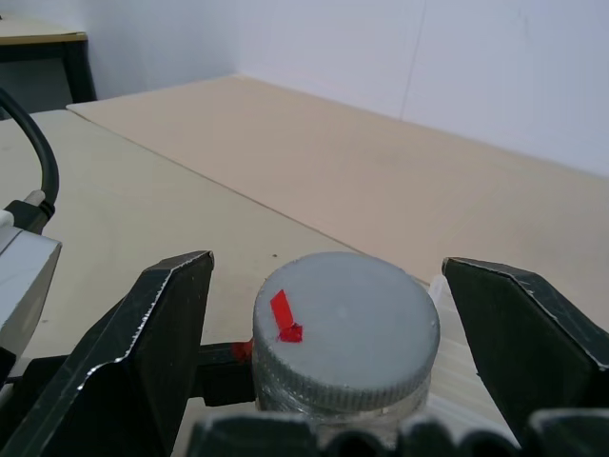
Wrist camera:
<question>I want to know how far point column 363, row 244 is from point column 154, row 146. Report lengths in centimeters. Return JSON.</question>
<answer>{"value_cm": 30.3}</answer>
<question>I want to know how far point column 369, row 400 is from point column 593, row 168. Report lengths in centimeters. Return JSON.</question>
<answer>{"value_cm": 64.3}</answer>
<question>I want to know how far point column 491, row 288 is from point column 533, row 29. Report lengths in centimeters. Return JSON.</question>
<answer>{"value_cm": 60.1}</answer>
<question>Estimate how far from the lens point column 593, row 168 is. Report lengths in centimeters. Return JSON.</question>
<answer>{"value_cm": 54.9}</answer>
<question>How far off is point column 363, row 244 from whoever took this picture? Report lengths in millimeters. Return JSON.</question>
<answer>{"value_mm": 349}</answer>
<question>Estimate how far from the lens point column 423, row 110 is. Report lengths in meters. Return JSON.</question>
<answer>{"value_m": 0.662}</answer>
